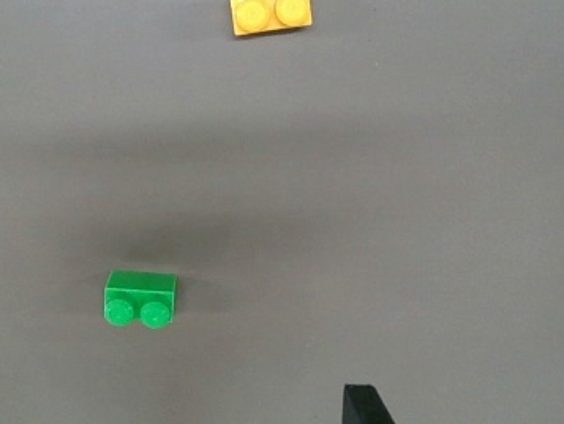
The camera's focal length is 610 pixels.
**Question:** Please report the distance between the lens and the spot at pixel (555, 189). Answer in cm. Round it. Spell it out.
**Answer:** Sixty centimetres

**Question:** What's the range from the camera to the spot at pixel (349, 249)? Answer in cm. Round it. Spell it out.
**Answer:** Sixty centimetres

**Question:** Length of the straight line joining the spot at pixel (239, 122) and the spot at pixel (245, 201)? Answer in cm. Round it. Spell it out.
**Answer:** Seven centimetres

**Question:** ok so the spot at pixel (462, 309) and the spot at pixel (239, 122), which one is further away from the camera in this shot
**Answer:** The spot at pixel (462, 309)

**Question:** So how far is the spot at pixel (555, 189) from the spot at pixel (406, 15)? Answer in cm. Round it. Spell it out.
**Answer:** Twenty-two centimetres

